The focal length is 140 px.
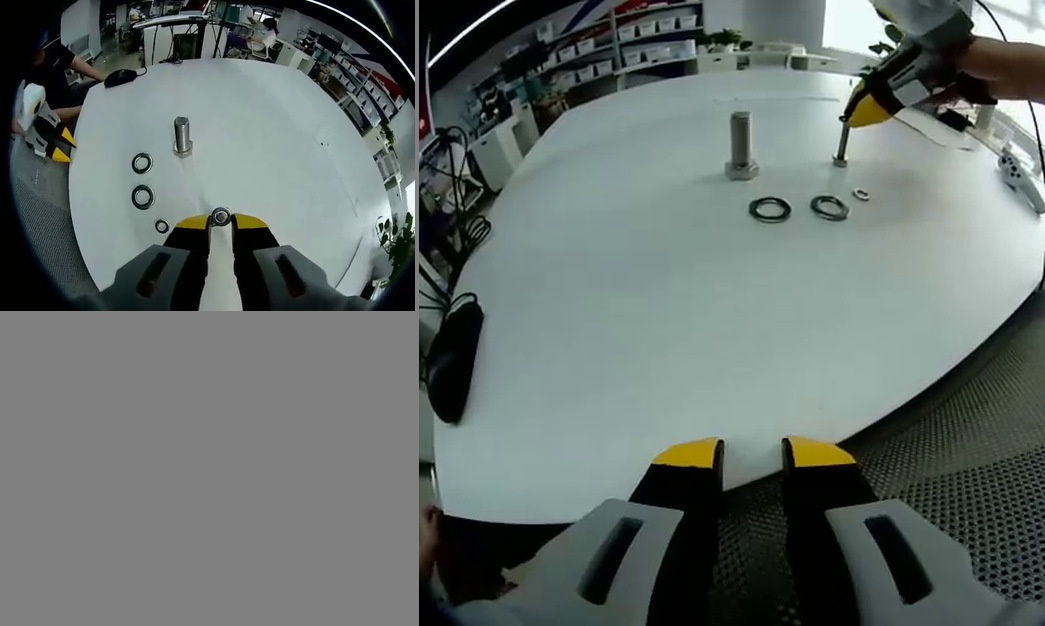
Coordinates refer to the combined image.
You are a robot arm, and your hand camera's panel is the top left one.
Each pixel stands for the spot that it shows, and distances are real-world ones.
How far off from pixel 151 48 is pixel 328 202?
2278mm

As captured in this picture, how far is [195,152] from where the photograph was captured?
0.218m

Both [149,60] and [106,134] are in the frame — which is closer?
[106,134]

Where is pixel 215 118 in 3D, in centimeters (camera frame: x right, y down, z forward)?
(-0.1, -7.0, 26.5)

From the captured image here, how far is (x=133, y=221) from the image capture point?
0.479 feet

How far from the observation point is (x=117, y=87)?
0.285 metres

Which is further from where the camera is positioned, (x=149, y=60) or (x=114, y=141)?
(x=149, y=60)

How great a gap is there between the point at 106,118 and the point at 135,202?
0.206m

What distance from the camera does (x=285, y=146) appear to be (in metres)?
0.260

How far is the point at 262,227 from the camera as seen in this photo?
0.078 meters

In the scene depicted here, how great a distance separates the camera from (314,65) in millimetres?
2475

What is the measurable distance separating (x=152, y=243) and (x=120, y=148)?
16.3 centimetres

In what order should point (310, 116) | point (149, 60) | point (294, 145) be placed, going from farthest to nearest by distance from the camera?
point (149, 60) > point (310, 116) > point (294, 145)

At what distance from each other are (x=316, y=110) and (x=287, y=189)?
39.1 cm

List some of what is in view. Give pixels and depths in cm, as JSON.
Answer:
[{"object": "small washer", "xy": [221, 216], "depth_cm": 12.6}, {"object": "thick bolt", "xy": [182, 135], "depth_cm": 17.4}]

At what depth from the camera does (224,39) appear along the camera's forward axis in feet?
5.118

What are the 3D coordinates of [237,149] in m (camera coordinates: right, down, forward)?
(0.036, -0.009, 0.235)

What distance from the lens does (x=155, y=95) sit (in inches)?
11.03
